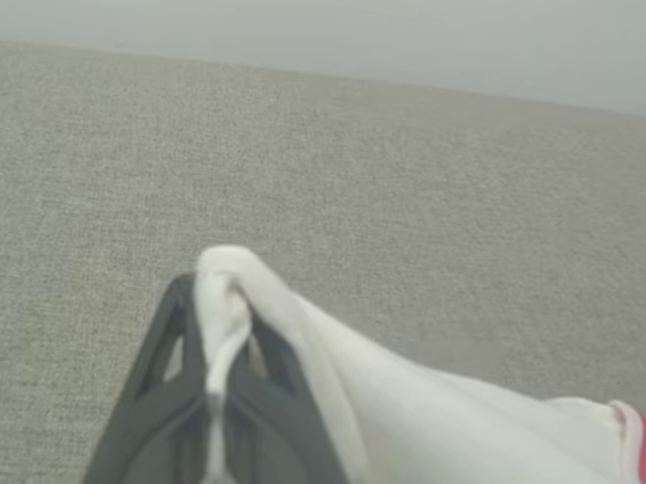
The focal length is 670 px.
1. Has the surface at (524, 189) got more than 0.5 metres of space between it and the camera? True or false?
False.
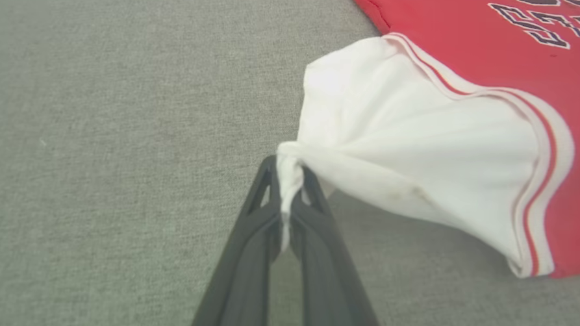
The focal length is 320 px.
2. Has the surface at (412, 312) got more than 0.2 metres of space between it and the camera? True or false?
False.
